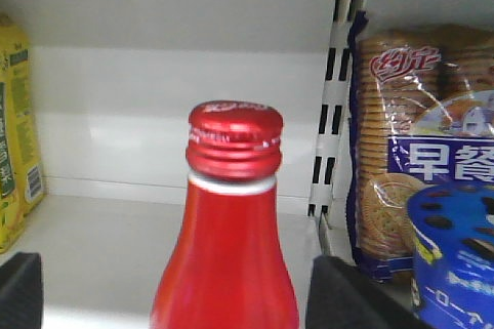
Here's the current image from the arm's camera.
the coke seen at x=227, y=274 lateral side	Right.
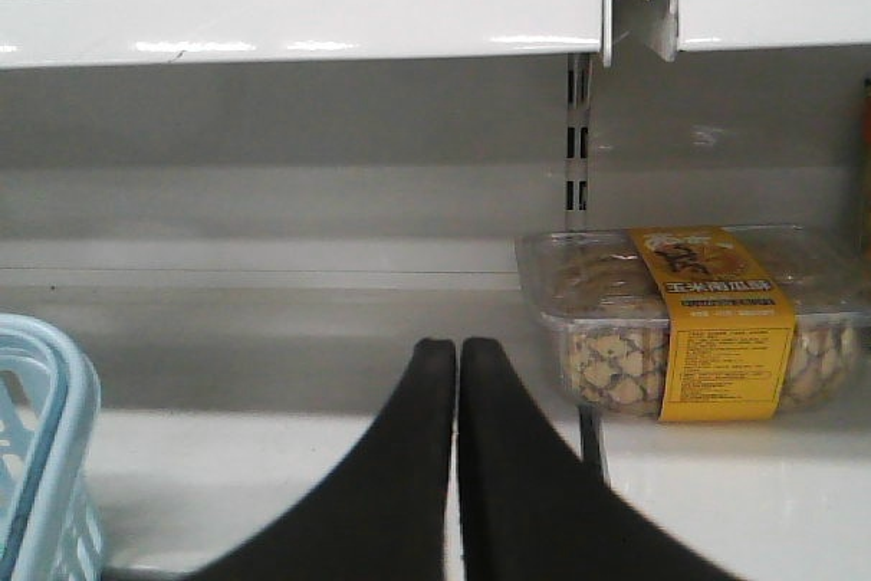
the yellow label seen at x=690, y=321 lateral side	Right.
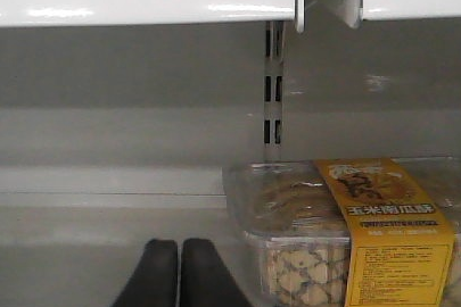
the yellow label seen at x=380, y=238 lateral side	Right.
